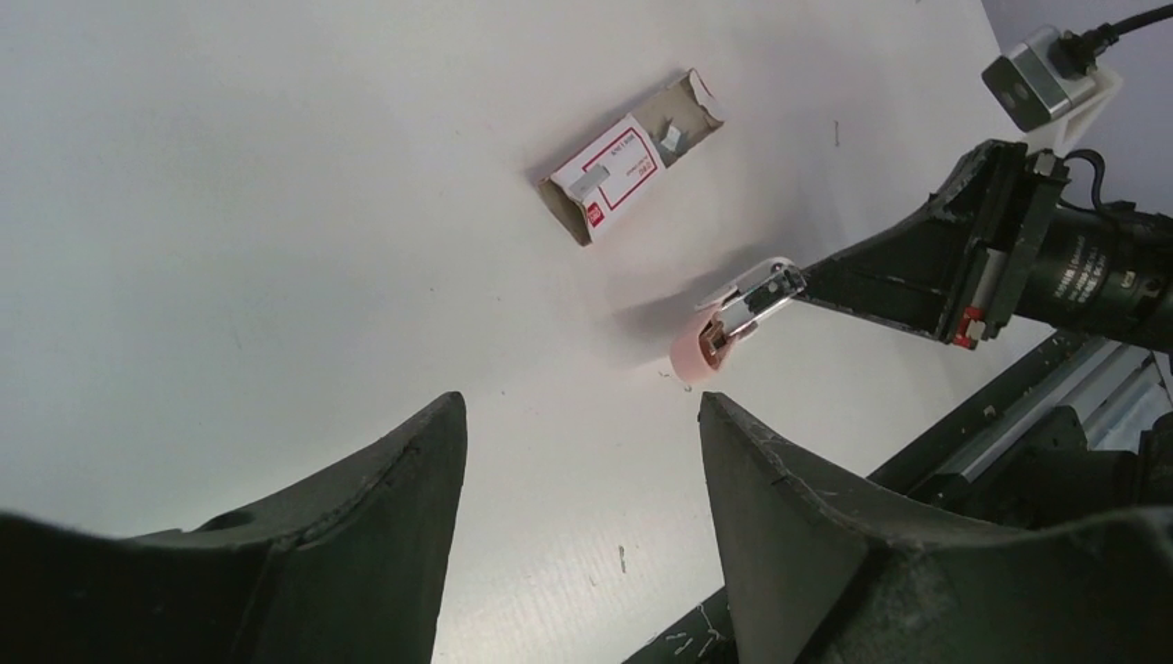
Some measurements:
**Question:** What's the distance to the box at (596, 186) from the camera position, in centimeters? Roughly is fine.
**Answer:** around 29 cm

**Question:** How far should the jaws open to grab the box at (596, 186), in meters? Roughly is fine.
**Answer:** around 0.03 m

